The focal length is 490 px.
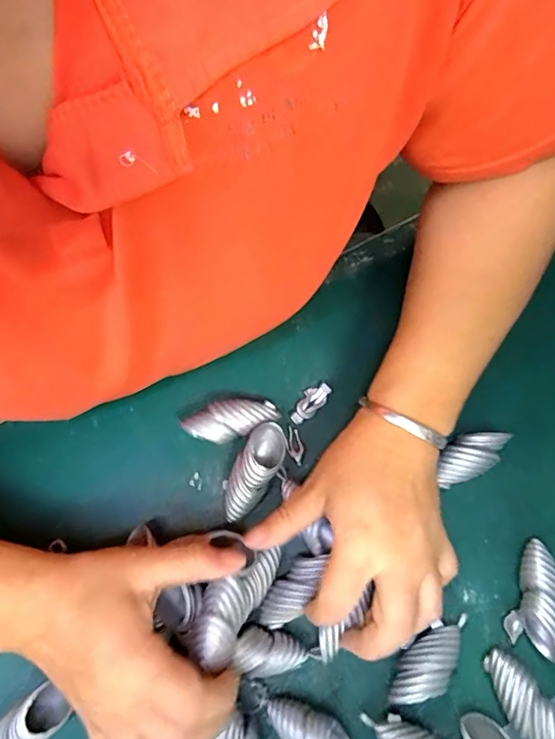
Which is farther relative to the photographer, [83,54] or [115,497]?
[115,497]

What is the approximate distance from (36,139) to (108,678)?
240 mm

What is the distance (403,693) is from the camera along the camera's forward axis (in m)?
0.288

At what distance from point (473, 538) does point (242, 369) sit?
19.7 cm

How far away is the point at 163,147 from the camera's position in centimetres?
15.2

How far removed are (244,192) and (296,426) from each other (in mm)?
187

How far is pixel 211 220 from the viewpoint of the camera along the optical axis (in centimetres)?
20.3

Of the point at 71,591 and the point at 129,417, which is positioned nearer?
the point at 71,591

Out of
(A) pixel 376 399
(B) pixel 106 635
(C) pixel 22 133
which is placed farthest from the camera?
(A) pixel 376 399

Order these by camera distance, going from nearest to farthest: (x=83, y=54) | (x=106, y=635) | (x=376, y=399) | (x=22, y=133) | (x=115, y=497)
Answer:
(x=83, y=54) < (x=22, y=133) < (x=106, y=635) < (x=376, y=399) < (x=115, y=497)

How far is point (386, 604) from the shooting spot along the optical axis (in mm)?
261

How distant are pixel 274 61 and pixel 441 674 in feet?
1.059

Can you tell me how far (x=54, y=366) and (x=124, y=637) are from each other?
141 millimetres

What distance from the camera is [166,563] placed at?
0.272 m

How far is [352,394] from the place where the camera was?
1.132 feet

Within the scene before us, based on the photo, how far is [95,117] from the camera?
14.6 centimetres

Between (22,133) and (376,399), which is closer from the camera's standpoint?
(22,133)

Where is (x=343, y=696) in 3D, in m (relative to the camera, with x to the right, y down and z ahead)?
(0.041, 0.204, 0.305)

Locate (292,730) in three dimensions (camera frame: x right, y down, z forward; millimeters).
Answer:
(9, 210, 285)

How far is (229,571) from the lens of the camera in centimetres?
27.8

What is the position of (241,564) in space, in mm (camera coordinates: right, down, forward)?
(-20, 112, 281)

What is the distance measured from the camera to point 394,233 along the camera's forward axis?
37.4 centimetres

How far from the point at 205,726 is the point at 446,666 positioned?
144mm
